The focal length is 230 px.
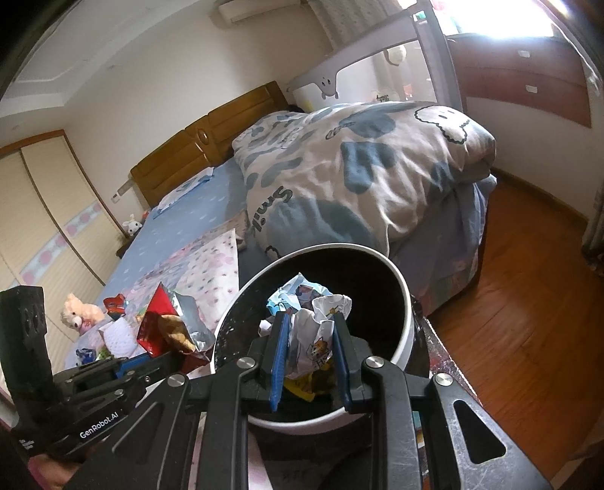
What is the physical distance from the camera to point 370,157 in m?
0.38

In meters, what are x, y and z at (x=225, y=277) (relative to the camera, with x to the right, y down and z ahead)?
(-0.126, 0.029, 0.350)

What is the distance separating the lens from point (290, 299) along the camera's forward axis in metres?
0.14

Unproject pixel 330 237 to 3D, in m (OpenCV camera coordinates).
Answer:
(0.038, -0.033, 0.357)

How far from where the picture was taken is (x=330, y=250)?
0.842ft

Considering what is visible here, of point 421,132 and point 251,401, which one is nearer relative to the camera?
point 251,401

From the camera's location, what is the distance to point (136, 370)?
0.11m

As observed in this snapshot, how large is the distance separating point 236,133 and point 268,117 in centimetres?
36.8

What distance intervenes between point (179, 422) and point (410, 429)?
0.215 feet

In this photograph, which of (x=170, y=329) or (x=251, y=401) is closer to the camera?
(x=251, y=401)

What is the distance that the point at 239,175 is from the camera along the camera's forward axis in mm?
1263

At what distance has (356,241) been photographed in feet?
1.12

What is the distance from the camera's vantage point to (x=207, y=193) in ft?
4.20

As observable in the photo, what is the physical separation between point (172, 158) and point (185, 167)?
0.604ft

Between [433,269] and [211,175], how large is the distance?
5.936 feet

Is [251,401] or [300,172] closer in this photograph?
[251,401]

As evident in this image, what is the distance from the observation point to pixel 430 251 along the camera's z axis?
18.87 inches

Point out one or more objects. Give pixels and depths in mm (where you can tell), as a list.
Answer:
- crumpled white-and-blue wrapper [313,320]: 110 mm
- plush toy [79,313]
